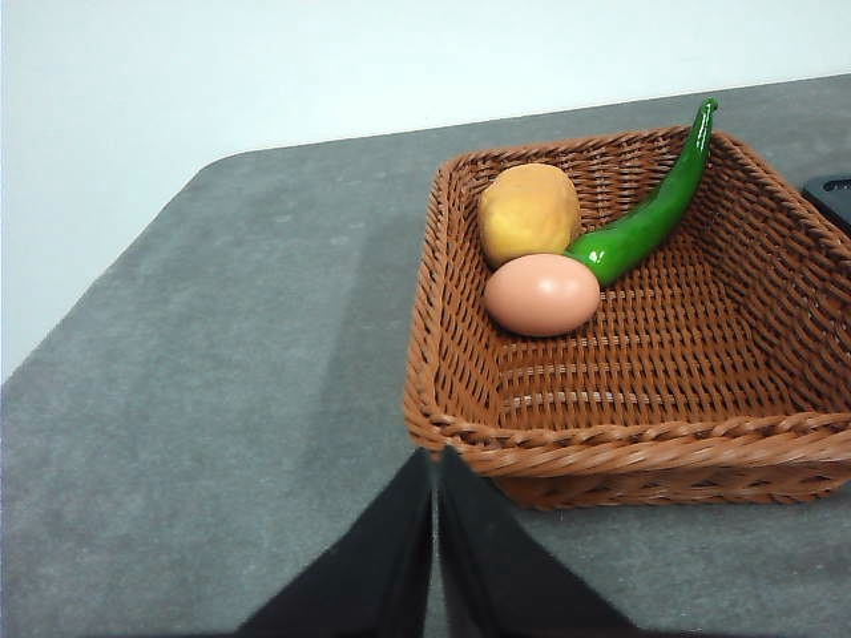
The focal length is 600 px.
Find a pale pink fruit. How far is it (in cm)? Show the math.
Pixel: (541, 294)
Endpoints: (484, 295), (600, 295)
Size in pixels = 600 - 484 = 116 px
Actual size ~ 5.9 cm
Distance from the camera = focal length * actual size / size in pixels = 600 * 5.9 / 116 = 30.5 cm
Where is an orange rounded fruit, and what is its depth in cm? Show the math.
Pixel: (531, 212)
Endpoints: (479, 222), (578, 200)
Size in pixels = sqrt((578 - 479)**2 + (222 - 200)**2) = 101 px
Actual size ~ 6.3 cm
Distance from the camera = focal length * actual size / size in pixels = 600 * 6.3 / 101 = 37.4 cm
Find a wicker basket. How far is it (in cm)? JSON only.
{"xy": [638, 445], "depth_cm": 19.1}
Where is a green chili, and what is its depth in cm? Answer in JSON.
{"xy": [653, 212], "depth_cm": 36.6}
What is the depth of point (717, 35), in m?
0.65
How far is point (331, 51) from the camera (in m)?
0.65
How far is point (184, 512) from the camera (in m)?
0.27
